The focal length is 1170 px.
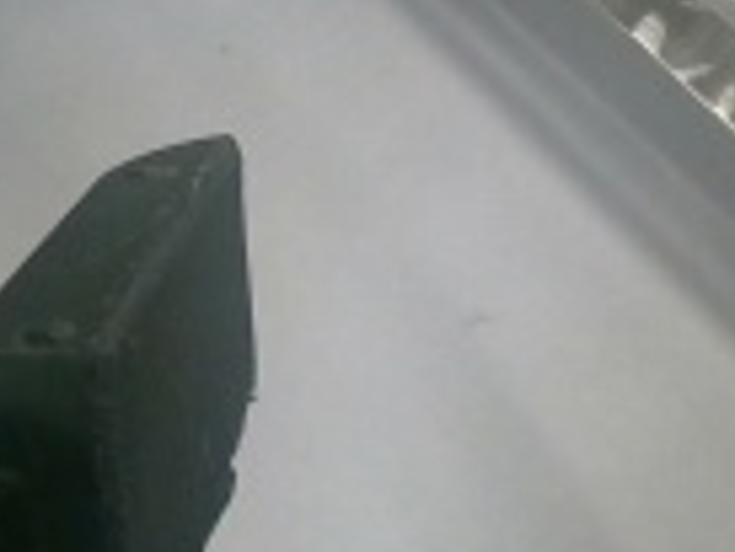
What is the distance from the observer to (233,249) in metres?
0.103

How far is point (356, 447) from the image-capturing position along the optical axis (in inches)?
7.14

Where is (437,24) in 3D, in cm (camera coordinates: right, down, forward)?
(1.4, -4.8, 22.1)

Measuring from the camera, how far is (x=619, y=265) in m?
0.189

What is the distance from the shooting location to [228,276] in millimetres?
101

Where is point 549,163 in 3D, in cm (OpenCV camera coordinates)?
(3.2, -2.0, 20.1)

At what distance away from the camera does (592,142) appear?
201 mm

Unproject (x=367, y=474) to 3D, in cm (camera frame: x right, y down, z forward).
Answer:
(0.1, 3.0, 17.9)

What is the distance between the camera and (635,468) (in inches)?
6.74

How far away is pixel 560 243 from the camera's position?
192mm

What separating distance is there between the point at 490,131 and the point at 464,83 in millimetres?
12

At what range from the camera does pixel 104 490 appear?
3.05 inches

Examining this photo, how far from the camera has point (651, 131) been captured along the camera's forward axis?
200 millimetres
